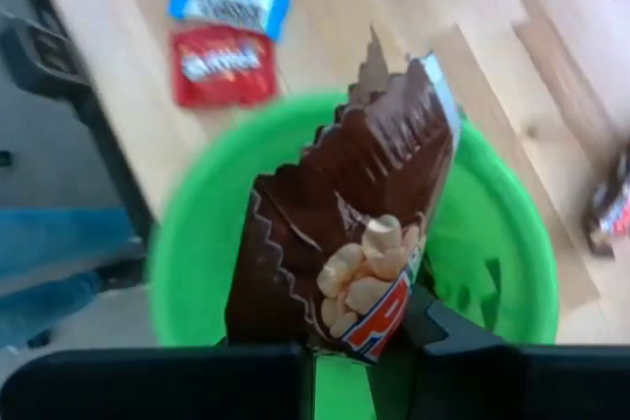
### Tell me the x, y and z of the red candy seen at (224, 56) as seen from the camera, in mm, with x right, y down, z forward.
(-67, -116, 290)

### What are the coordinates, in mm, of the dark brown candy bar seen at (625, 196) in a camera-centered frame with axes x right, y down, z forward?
(194, -7, 232)

